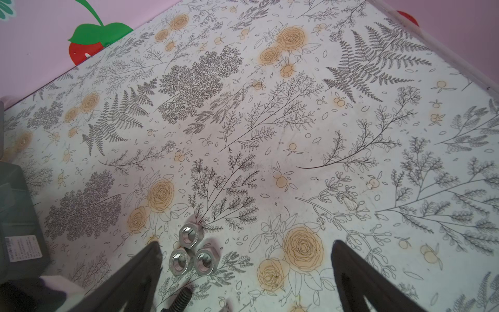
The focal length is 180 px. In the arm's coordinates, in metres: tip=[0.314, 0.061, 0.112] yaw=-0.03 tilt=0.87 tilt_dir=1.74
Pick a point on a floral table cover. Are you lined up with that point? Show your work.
Floral table cover: at (276, 121)
Where the gripper would land if lowered straight down: (268, 241)
Gap right in the picture ≈ 0.015 m
Gap up in the picture ≈ 0.134 m
Picture right, in the arm's axes = (cos(yaw), sin(yaw)) = (cos(-0.03), sin(-0.03)) = (1.000, -0.030)
Picture up, in the arm's axes = (-sin(yaw), cos(yaw)) = (0.030, 1.000)
Move = gap right × picture right + gap up × picture up = 0.015 × (1.000, -0.030) + 0.134 × (0.030, 1.000) = (0.019, 0.134) m
Goal = tip + move = (0.314, 0.061) + (0.019, 0.134) = (0.333, 0.195) m
Length of the move = √(0.019² + 0.134²) = 0.135 m
Lined up (within 0.02 m)? 0.135 ≥ 0.02, so no
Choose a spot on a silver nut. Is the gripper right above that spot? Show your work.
Silver nut: at (207, 260)
Where the gripper would land if lowered straight down: (268, 241)
Gap right in the picture ≈ -0.068 m
Gap up in the picture ≈ -0.019 m
Picture right, in the arm's axes = (cos(yaw), sin(yaw)) = (cos(-0.03), sin(-0.03)) = (1.000, -0.030)
Picture up, in the arm's axes = (-sin(yaw), cos(yaw)) = (0.030, 1.000)
Move = gap right × picture right + gap up × picture up = -0.068 × (1.000, -0.030) + (-0.019) × (0.030, 1.000) = (-0.069, -0.017) m
Goal = tip + move = (0.314, 0.061) + (-0.069, -0.017) = (0.245, 0.044) m
Length of the move = √((-0.069)² + (-0.017)²) = 0.071 m
Lined up (within 0.02 m)? 0.071 ≥ 0.02, so no
